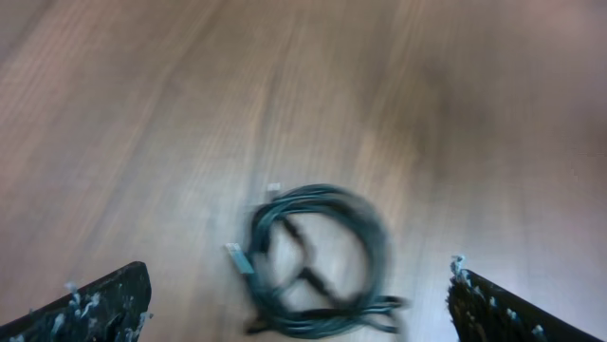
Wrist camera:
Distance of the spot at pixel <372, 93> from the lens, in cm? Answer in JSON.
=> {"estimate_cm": 34.3}
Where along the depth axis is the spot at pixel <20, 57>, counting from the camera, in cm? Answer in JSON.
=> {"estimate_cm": 31.2}
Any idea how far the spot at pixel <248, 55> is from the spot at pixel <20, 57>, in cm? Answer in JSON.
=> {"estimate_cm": 23.0}
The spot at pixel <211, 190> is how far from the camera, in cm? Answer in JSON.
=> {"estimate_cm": 28.9}
